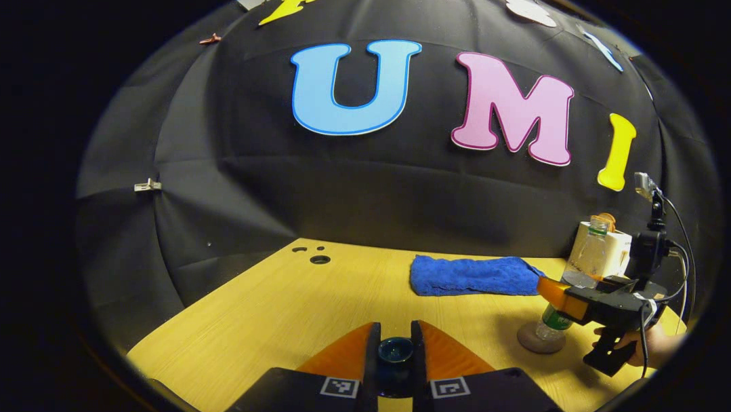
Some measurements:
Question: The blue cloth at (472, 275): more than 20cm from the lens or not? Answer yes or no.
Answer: yes

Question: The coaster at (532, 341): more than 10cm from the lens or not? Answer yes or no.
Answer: yes

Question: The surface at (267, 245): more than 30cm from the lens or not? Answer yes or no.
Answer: yes

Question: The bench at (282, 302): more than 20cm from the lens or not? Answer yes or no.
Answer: yes

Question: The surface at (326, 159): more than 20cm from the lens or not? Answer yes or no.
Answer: yes

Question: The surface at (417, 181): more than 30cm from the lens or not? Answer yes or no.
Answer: yes

